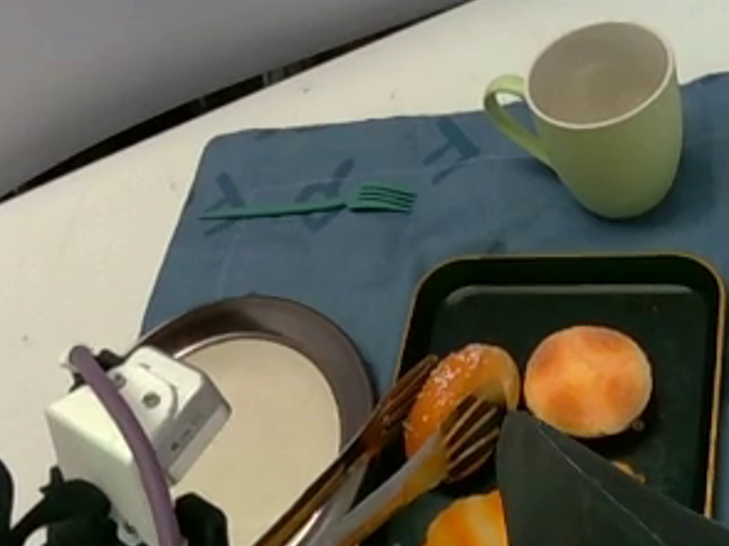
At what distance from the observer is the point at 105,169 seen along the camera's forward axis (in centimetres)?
84.5

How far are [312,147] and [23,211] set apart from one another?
0.29 metres

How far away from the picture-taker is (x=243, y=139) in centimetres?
79.3

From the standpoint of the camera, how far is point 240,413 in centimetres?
62.8

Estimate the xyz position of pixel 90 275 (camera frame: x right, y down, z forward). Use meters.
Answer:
(-0.224, 0.002, 0.775)

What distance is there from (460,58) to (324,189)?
0.482 ft

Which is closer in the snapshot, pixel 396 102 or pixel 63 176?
pixel 396 102

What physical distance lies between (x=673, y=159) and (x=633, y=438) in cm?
16.9

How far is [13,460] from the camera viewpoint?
2.279ft

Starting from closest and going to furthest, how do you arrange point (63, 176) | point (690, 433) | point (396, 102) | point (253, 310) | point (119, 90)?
1. point (690, 433)
2. point (253, 310)
3. point (396, 102)
4. point (119, 90)
5. point (63, 176)

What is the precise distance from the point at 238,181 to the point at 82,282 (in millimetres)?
151

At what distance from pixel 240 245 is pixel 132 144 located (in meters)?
0.22

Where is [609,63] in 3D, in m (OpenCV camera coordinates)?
(0.141, -0.122, 0.586)

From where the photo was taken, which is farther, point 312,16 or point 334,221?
point 312,16

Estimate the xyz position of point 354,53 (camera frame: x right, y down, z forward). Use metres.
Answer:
(-0.010, -0.179, 0.806)

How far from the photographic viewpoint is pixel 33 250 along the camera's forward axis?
82.1 cm

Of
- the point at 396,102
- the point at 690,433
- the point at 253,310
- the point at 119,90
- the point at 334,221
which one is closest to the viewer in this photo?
the point at 690,433

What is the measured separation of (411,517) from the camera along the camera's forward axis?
55.1cm

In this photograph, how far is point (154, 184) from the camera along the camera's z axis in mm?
807

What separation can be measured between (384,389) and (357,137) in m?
0.23

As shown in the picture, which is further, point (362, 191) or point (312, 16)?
point (312, 16)

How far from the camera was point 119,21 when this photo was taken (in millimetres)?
782

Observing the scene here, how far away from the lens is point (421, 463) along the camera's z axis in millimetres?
509
